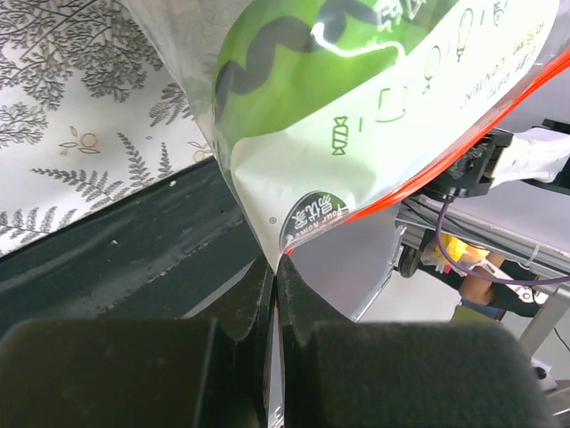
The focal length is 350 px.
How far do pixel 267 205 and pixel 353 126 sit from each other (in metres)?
0.03

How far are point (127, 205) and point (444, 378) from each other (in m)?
0.20

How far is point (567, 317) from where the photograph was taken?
2.189 ft

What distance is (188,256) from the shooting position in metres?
0.26

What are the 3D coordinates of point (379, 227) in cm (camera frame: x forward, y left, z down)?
(65.6, -19.1, 2.0)

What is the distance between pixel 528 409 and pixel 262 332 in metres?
0.05

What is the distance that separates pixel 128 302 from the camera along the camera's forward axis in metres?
0.23

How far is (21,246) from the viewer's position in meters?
0.17

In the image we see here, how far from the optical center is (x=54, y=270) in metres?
0.18

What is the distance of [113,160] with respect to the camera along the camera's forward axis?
184 mm

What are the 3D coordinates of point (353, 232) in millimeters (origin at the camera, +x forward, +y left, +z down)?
(546, -117, 23)

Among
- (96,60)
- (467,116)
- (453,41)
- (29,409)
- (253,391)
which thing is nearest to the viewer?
(29,409)

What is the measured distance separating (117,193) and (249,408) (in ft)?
0.53

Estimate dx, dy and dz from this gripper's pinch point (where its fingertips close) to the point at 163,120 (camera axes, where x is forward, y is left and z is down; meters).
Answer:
(0.049, 0.064, -0.073)

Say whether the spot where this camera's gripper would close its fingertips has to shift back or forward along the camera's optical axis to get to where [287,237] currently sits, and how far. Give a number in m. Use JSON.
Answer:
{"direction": "back", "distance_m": 0.047}

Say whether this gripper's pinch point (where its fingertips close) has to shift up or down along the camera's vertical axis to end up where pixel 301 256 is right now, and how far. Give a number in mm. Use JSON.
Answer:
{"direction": "down", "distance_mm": 29}

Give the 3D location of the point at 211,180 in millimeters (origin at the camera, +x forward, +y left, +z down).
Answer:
(252, 48, -26)

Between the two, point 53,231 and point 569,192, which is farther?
point 569,192

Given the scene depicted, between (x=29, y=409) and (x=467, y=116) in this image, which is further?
(x=467, y=116)

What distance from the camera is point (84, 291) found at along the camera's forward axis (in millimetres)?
202

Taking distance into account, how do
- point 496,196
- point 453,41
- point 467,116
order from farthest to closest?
1. point 496,196
2. point 467,116
3. point 453,41

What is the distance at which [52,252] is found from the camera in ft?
0.58

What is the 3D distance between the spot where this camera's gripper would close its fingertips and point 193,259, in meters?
0.13

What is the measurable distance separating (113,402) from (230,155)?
2.68 inches

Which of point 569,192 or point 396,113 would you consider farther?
point 569,192

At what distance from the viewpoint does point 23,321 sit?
179 mm
